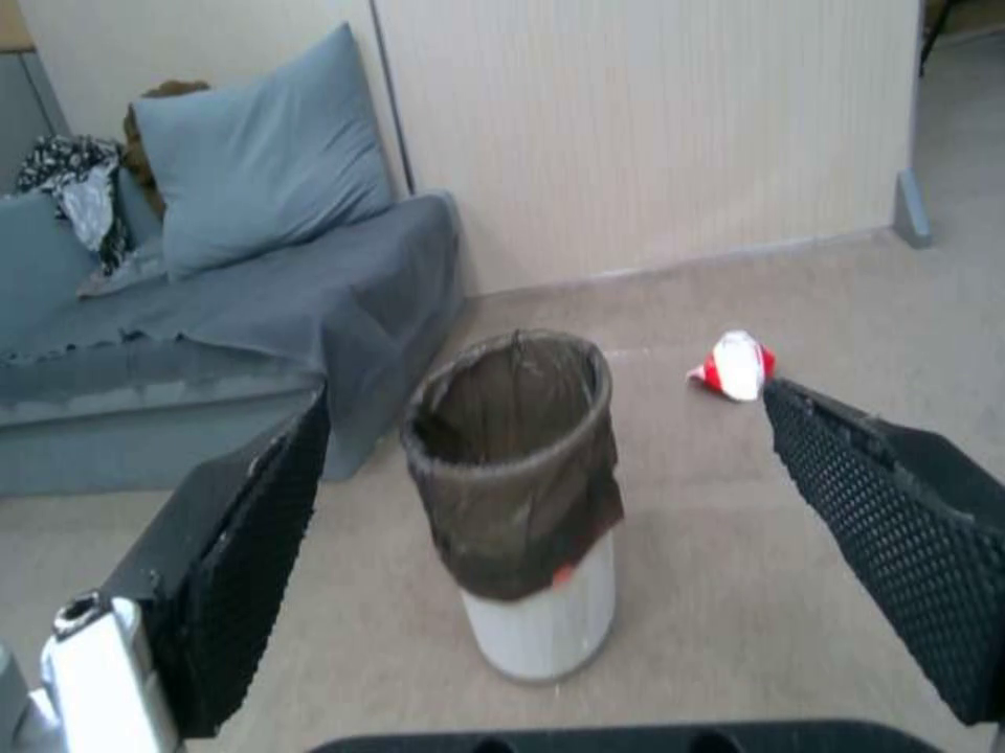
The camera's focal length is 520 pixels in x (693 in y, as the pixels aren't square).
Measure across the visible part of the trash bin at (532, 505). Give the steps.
Actual span: about 19.9 cm
Edge pixels: (427, 515), (620, 497)
Span in pixels = sqrt((620 - 427)^2 + (515 - 497)^2) = 194 px
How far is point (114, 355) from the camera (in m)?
1.01
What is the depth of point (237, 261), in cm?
136.3
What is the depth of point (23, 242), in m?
1.44
